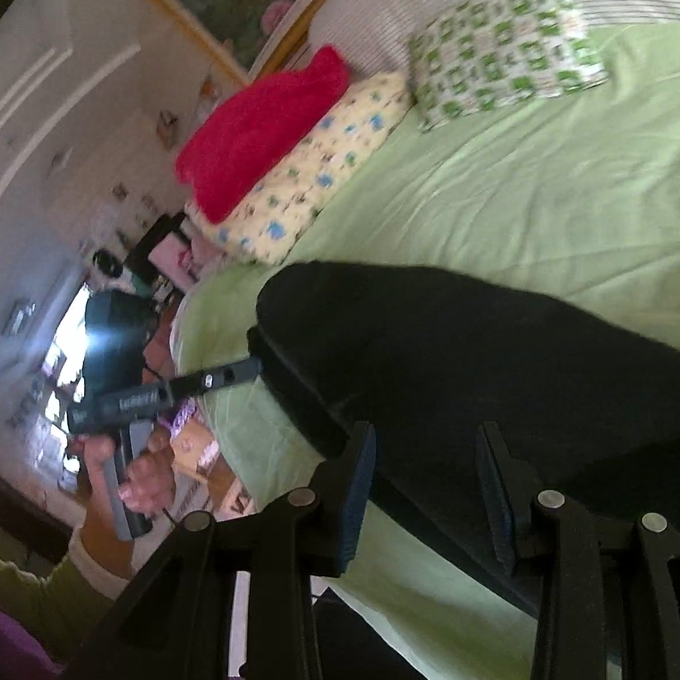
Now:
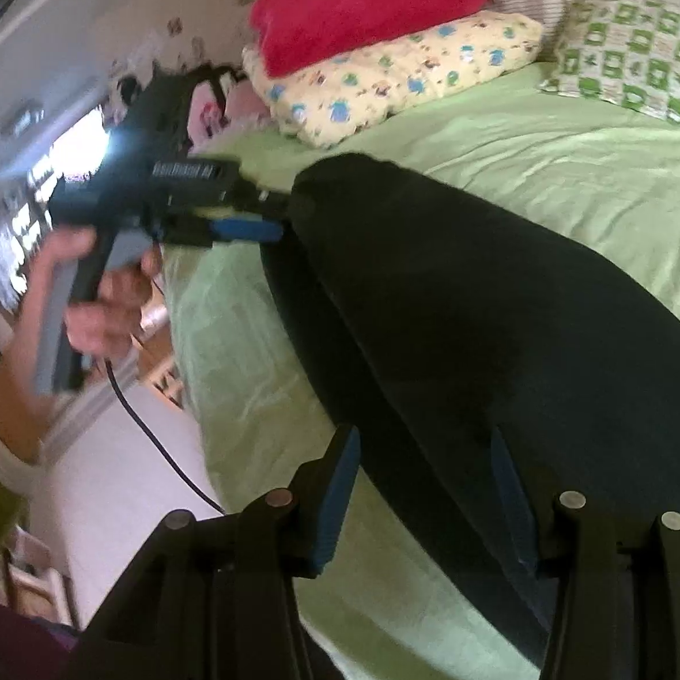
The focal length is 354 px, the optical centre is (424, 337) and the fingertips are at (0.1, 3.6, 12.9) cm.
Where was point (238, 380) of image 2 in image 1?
[262, 449]
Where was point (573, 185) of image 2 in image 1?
[443, 211]
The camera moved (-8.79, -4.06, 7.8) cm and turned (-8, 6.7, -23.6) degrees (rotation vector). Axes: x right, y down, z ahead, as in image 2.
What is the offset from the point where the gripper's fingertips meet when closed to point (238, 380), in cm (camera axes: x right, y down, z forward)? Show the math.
In image 1: (262, 449)
Lens distortion: noticeable, but triangulation still works here
With the camera's turn undone = (262, 449) rotated by (8, -6.7, 23.6) degrees = (190, 318)
Disparity in y = 318 - 380 = -62 px
Pixels from centre = 318 - 337 = -19 px
Depth = (focal length · move down - pixels from centre · move ahead) / disparity = (354 · (-4.06) - (-19) · 7.8) / (-62) = (-1437.24 - (-148.2)) / (-62) = -1289.04 / (-62) = 20.8 cm
Right of the camera ≈ -12.2 cm
Down from the camera ≈ 2.8 cm
From the fingertips = (right, down, depth) - fingertips = (-12.2, 2.8, 20.8) - (0.1, 3.6, 12.9) = (-12.3, -0.8, 7.9) cm
Between the fingers? no
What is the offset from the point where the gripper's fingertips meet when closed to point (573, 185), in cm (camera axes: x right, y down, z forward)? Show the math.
In image 1: (443, 211)
Lens distortion: too large to triangulate
Depth by eye ≈ 26.7 cm
Right of the camera ≈ 12.8 cm
Down from the camera ≈ -13.2 cm
From the fingertips = (right, down, depth) - fingertips = (12.8, -13.2, 26.7) - (0.1, 3.6, 12.9) = (12.7, -16.8, 13.8) cm
Between the fingers? no
